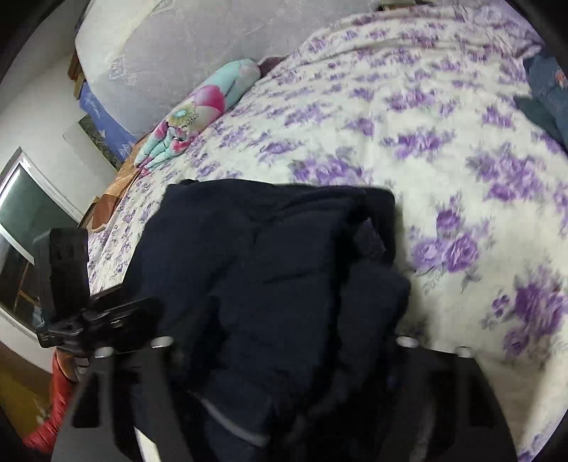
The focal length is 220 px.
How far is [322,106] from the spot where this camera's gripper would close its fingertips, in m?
0.27

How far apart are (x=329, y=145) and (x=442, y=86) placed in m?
0.19

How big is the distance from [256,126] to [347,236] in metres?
0.33

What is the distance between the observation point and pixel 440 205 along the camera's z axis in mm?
110

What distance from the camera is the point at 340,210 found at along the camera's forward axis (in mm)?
101

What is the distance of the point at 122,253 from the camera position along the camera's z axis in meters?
0.33

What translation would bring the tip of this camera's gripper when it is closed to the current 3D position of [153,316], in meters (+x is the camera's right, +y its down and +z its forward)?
(-0.097, 0.017, 0.002)

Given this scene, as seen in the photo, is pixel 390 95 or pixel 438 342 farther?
pixel 390 95

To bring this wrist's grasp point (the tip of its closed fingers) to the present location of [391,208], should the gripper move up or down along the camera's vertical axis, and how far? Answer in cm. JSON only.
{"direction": "up", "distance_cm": 5.7}

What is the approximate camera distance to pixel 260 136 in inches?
11.82

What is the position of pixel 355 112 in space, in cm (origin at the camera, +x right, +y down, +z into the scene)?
(8.3, -15.3, 21.7)

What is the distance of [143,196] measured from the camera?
18.92 inches

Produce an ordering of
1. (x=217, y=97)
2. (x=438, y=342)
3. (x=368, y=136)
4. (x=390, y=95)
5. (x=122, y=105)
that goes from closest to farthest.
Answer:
(x=438, y=342) → (x=368, y=136) → (x=390, y=95) → (x=217, y=97) → (x=122, y=105)

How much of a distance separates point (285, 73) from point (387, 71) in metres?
0.35

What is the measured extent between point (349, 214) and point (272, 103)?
16.36 inches

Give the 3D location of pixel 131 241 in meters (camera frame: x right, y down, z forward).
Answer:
(-0.283, -0.001, 0.331)

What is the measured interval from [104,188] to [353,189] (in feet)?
6.27

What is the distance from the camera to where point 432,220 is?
110mm

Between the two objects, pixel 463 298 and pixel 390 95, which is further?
pixel 390 95

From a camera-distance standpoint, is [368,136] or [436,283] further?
[368,136]

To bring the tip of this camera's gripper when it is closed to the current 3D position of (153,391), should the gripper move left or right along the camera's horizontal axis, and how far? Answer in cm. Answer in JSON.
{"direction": "left", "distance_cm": 4.0}

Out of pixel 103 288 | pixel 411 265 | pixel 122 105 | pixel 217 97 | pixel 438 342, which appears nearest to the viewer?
pixel 438 342

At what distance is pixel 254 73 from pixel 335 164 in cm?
65.8

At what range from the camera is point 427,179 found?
124mm

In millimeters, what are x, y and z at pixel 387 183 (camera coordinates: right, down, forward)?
(73, -43, 142)

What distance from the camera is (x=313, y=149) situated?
0.21 metres

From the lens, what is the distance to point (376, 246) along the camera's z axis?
0.10 metres
